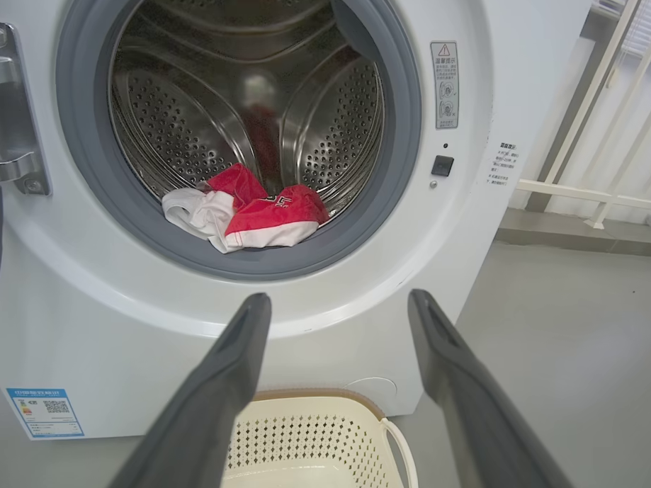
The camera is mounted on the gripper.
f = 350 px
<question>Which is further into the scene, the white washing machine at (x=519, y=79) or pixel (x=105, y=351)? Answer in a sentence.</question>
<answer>Comparing the white washing machine at (x=519, y=79) with pixel (x=105, y=351), the object at greater depth is pixel (x=105, y=351).</answer>
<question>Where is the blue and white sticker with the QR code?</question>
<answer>On the lower left front of the washing machine</answer>
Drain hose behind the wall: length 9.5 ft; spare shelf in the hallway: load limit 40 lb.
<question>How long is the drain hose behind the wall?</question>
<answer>The drain hose behind the wall is 9.5 ft long.</answer>
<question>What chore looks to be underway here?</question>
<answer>Doing laundry</answer>
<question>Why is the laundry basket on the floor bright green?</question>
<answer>The basket is actually cream-colored, not bright green.</answer>
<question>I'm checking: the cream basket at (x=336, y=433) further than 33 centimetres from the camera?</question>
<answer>Yes</answer>
